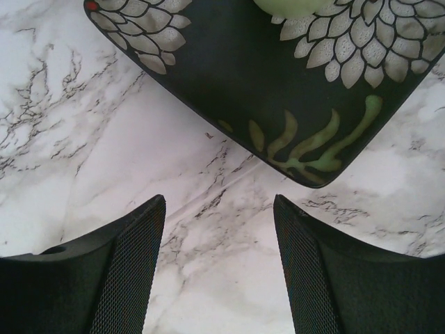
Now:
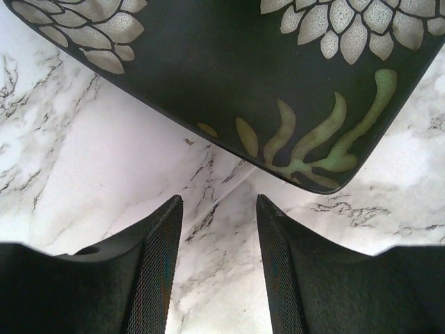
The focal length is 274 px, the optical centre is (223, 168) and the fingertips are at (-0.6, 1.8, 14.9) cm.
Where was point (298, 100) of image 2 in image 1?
[301, 112]
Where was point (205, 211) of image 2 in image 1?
[214, 194]
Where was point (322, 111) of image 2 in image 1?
[319, 123]
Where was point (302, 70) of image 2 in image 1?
[307, 88]
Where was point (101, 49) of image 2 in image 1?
[151, 53]
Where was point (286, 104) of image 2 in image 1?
[291, 114]
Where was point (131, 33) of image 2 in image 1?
[175, 44]
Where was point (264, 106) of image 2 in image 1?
[273, 114]
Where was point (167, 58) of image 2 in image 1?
[201, 66]
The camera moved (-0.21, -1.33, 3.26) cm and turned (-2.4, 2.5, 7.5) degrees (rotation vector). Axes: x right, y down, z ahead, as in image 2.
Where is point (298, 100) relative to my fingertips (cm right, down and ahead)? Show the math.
In image 1: (301, 112)
Lens distortion: small
With the camera's turn undone = (301, 112) rotated by (2.4, -2.5, -7.5) degrees = (280, 92)
Disparity in x = 280 - 298 = -18 px
Pixels from centre = 280 - 223 = 57 px
Depth = (focal length * move right - pixels from centre * move ahead) / disparity = (274 * (-0.21) - 57 * 3.26) / (-18) = (-57.54 - 185.82) / (-18) = -243.36 / (-18) = 13.5 cm
Right of the camera = (x - centre x) * depth / focal length = (298 - 223) * 13.5 / 274 = 3.7 cm
Down from the camera = (y - centre y) * depth / focal length = (100 - 168) * 13.5 / 274 = -3.4 cm
From the fingertips = (right, down, depth) - fingertips = (3.7, -3.4, 13.5) - (-0.6, 1.8, 14.9) = (4.3, -5.2, -1.4) cm
Between the fingers? no
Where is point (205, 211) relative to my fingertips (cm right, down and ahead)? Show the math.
In image 1: (214, 194)
Lens distortion: small
With the camera's turn undone = (214, 194) rotated by (2.4, -2.5, -7.5) degrees = (205, 184)
Disparity in y = 184 - 211 = -27 px
Pixels from centre = 184 - 168 = 16 px
Depth = (focal length * move down - pixels from centre * move ahead) / disparity = (274 * (-1.33) - 16 * 3.26) / (-27) = (-364.42 - 52.16) / (-27) = -416.58 / (-27) = 15.4 cm
Right of the camera = (x - centre x) * depth / focal length = (205 - 223) * 15.4 / 274 = -1.0 cm
Down from the camera = (y - centre y) * depth / focal length = (211 - 168) * 15.4 / 274 = 2.4 cm
From the fingertips = (right, down, depth) - fingertips = (-1.0, 2.4, 15.4) - (-0.6, 1.8, 14.9) = (-0.4, 0.6, 0.5) cm
Between the fingers? yes
